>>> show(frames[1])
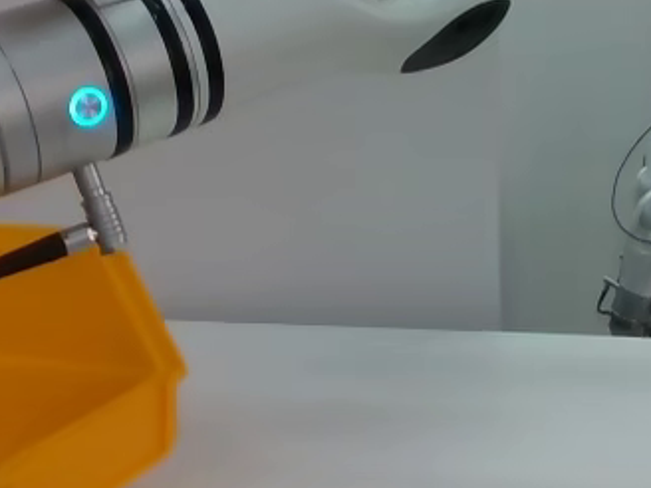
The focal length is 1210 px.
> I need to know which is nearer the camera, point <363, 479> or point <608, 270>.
point <363, 479>
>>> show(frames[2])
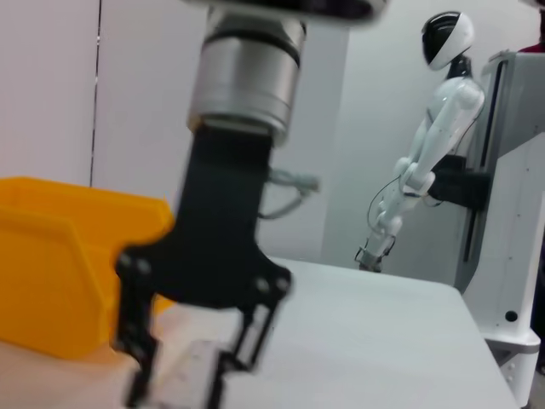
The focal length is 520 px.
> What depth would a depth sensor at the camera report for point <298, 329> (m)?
0.54 meters
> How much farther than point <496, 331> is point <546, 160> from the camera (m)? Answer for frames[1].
1.49 meters
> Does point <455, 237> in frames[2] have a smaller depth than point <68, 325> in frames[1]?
nope
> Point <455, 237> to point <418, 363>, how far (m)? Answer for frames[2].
1.74 meters
